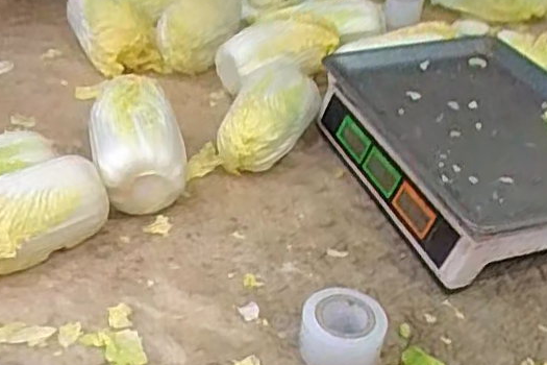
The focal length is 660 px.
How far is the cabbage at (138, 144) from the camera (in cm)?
74.7
